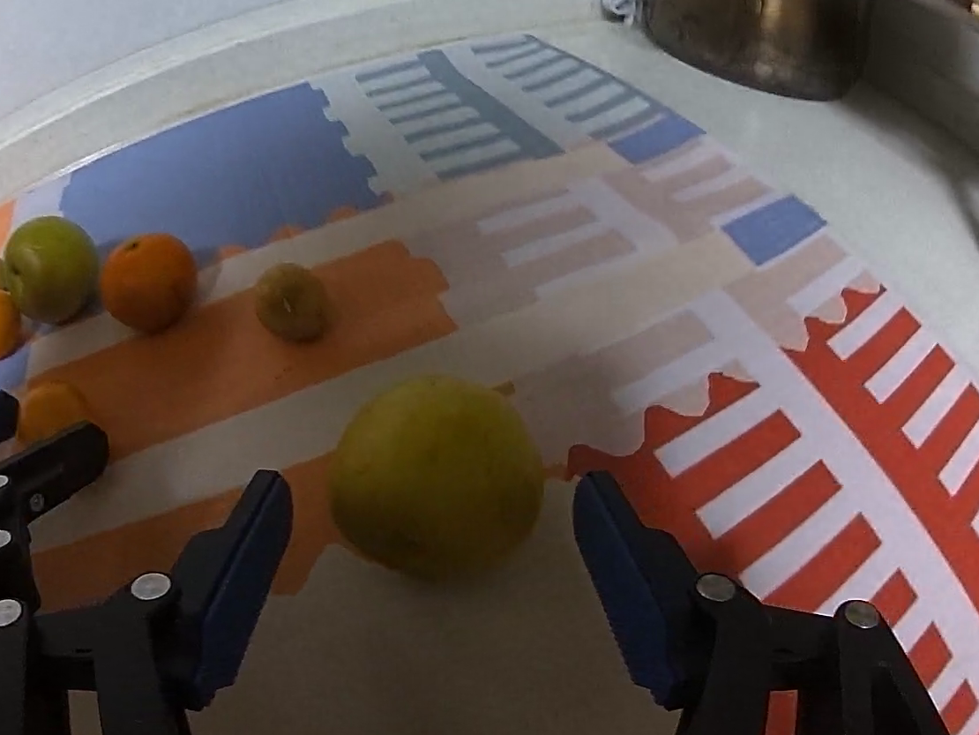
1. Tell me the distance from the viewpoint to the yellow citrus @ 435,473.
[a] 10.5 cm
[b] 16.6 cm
a
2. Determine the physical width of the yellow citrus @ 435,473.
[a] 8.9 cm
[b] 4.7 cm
b
